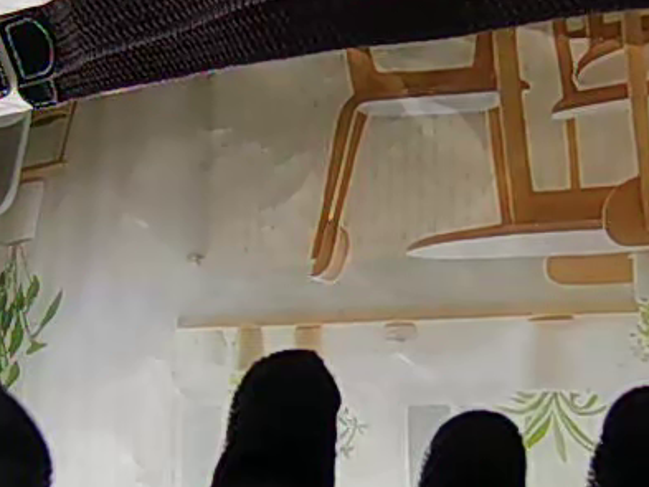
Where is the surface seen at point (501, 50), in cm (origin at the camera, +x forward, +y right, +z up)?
(71.4, 14.1, 15.0)

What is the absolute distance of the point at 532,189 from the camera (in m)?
0.687

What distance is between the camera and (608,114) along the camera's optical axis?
67.1 centimetres

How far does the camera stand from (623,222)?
2.144 feet

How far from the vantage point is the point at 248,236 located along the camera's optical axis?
31.65 inches

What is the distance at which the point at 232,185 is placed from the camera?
82.3 cm

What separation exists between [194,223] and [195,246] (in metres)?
0.022

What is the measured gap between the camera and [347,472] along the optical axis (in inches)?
28.45

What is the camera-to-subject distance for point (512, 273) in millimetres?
682

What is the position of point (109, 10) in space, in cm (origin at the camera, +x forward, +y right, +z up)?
(45.3, -10.0, 10.9)

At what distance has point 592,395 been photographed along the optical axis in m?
0.642

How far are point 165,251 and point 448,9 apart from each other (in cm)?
49.2

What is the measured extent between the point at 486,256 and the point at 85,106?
1.500 ft

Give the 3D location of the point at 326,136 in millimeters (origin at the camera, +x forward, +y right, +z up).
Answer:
(781, 4, 89)

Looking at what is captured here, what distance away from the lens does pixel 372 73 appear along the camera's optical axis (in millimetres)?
768
